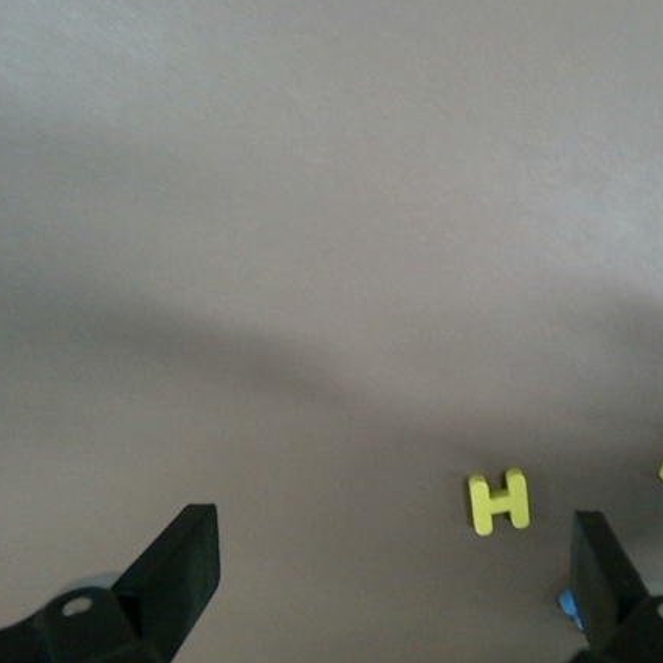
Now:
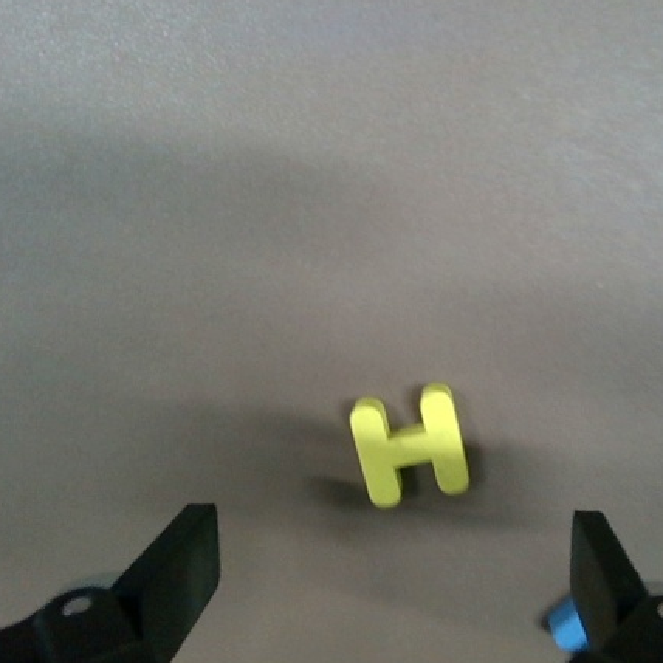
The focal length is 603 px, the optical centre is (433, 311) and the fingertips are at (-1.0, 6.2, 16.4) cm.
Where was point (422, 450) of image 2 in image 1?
[505, 504]
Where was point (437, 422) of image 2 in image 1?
[515, 488]
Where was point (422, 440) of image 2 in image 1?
[506, 499]
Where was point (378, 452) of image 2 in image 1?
[484, 505]
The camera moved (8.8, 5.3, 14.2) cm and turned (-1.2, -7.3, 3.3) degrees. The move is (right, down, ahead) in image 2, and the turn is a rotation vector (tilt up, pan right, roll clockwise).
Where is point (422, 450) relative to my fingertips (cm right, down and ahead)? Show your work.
Match in image 1: (505, 504)
Lens distortion: small
Without the rotation = (505, 504) rotated by (1.2, 7.3, -3.3) degrees = (595, 488)
Parallax in x = 595 - 422 = 173 px
Pixels from centre = 595 - 433 = 162 px
Depth = (focal length * move right - pixels from centre * move ahead) / parallax = (603 * 8.8 - 162 * 14.2) / 173 = (5306.4 - 2300.4) / 173 = 3006 / 173 = 17.4 cm
Right of the camera = (x - centre x) * depth / focal length = (422 - 433) * 17.4 / 603 = -0.3 cm
Down from the camera = (y - centre y) * depth / focal length = (450 - 311) * 17.4 / 603 = 4.0 cm
Offset = (right, down, depth) - fingertips = (-0.3, 4.0, 17.4) - (-1.0, 6.2, 16.4) = (0.7, -2.2, 1.0) cm
Is that point where the fingertips would close? no
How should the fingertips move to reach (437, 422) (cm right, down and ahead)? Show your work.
Match in image 1: (515, 488)
Lens distortion: small
Without the rotation = (515, 488) rotated by (1.2, 7.3, -3.3) degrees = (604, 472)
Parallax in x = 604 - 437 = 167 px
Pixels from centre = 604 - 433 = 171 px
Depth = (focal length * move right - pixels from centre * move ahead) / parallax = (603 * 8.8 - 171 * 14.2) / 167 = (5306.4 - 2428.2) / 167 = 2878.2 / 167 = 17.2 cm
Right of the camera = (x - centre x) * depth / focal length = (437 - 433) * 17.2 / 603 = 0.1 cm
Down from the camera = (y - centre y) * depth / focal length = (422 - 311) * 17.2 / 603 = 3.2 cm
Offset = (right, down, depth) - fingertips = (0.1, 3.2, 17.2) - (-1.0, 6.2, 16.4) = (1.1, -3.0, 0.8) cm
Is that point where the fingertips would close? no
